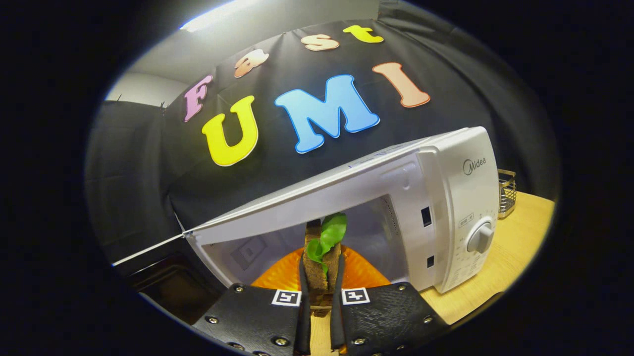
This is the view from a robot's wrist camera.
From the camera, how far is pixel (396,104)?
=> around 0.489 m
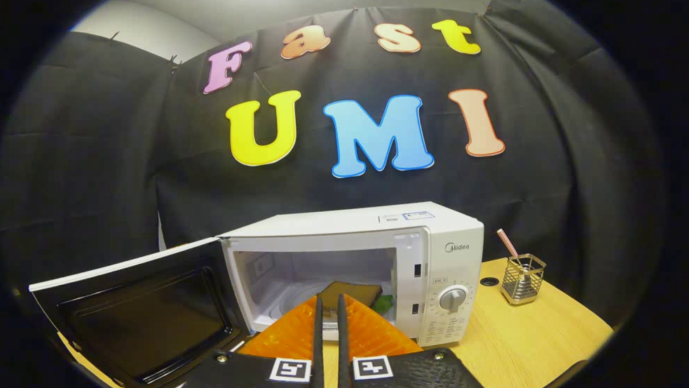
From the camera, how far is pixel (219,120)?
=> around 0.790 m
